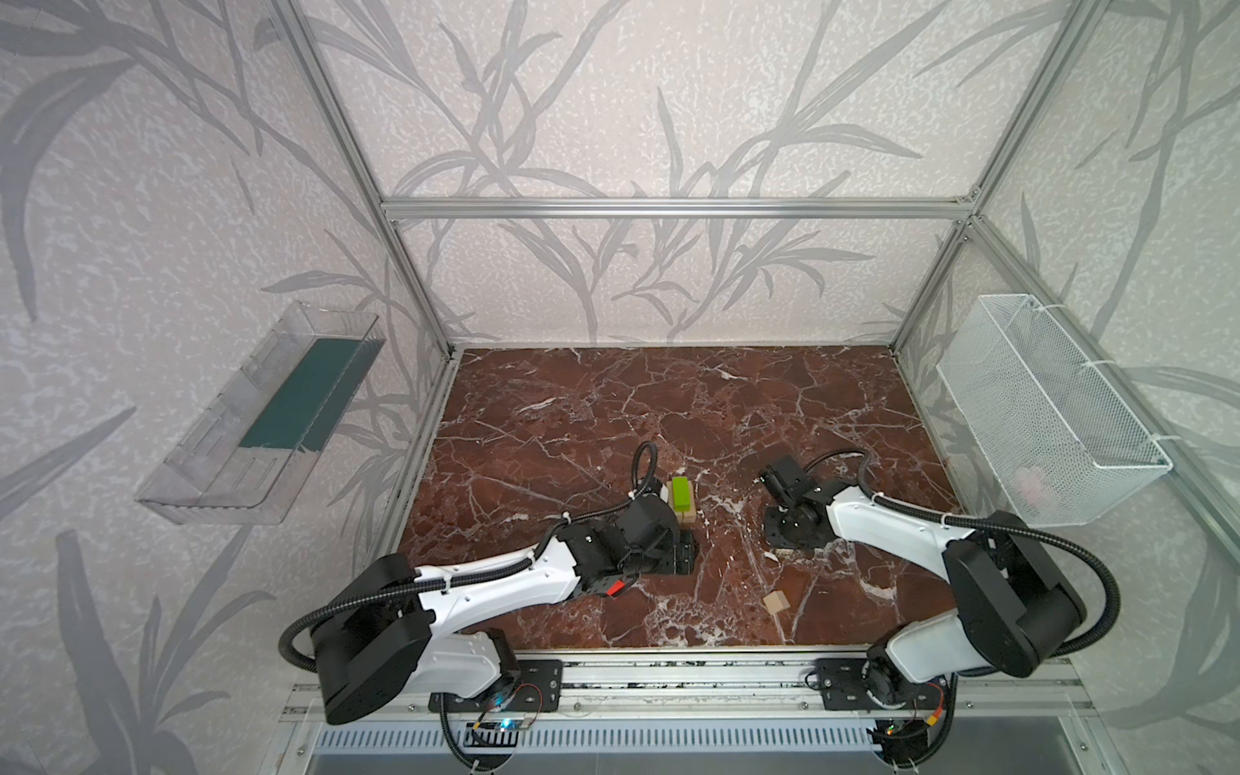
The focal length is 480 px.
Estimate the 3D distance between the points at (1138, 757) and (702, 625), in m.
0.629
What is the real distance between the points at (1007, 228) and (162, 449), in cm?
136.2
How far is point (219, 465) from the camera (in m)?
0.631
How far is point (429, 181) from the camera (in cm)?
94.1
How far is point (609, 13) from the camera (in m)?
0.741
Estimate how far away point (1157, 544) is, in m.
0.643
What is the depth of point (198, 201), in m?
0.599
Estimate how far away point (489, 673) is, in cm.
61.6
